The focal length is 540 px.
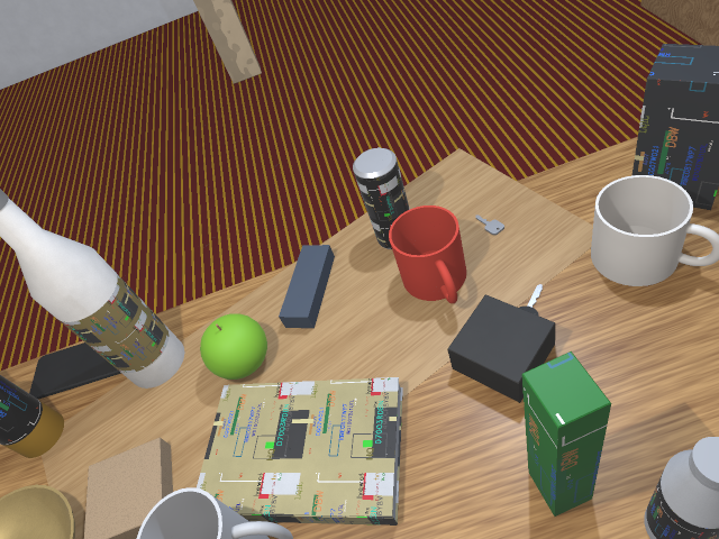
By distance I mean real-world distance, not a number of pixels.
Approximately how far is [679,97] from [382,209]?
33.3 centimetres

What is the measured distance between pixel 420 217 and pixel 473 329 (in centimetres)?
16.0

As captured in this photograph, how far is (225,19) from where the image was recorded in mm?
2437

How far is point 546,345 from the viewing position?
0.548 m

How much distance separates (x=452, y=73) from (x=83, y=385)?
194.1cm

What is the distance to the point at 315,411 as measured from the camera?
57.2 centimetres

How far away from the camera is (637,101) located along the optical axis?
1.833 m

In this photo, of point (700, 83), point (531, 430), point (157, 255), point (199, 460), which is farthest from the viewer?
point (157, 255)

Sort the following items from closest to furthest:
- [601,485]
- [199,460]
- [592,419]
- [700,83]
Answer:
[592,419], [601,485], [700,83], [199,460]

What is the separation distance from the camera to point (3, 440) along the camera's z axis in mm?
619

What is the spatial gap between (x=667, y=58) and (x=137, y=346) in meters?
0.658

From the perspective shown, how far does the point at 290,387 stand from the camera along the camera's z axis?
59.8 centimetres

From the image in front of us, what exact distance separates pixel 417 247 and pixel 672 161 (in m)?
0.305

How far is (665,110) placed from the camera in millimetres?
571

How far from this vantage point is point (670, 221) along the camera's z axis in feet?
1.976

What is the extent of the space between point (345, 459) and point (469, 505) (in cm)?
12.3

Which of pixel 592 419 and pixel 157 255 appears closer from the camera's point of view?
pixel 592 419

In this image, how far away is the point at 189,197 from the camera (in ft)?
7.054

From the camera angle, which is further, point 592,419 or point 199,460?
point 199,460

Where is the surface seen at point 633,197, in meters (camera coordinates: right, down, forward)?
(0.308, -0.082, 0.610)

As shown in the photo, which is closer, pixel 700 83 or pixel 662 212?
pixel 700 83

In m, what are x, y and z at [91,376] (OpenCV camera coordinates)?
(-0.349, 0.140, 0.706)

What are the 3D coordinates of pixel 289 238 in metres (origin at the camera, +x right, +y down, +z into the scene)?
(-0.239, -0.105, 1.845)
